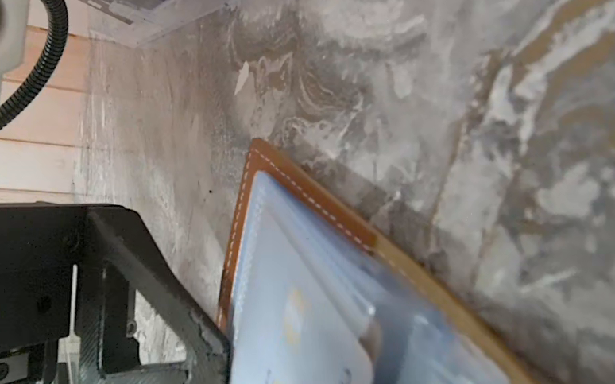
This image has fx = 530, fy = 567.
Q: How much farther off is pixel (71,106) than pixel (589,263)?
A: 59.1 cm
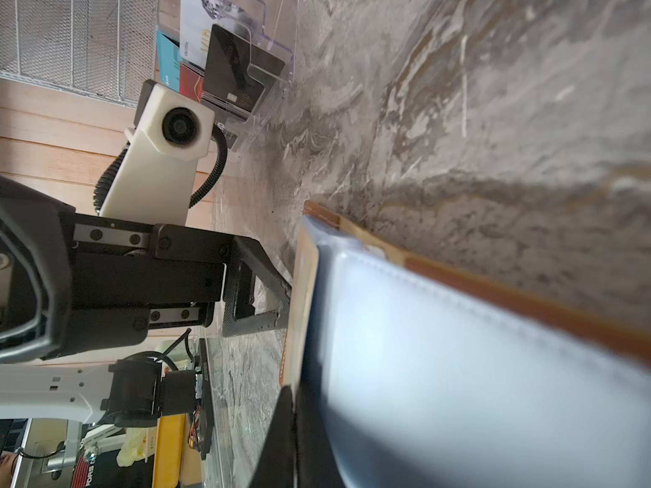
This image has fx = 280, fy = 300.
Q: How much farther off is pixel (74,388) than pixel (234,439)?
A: 7.2 cm
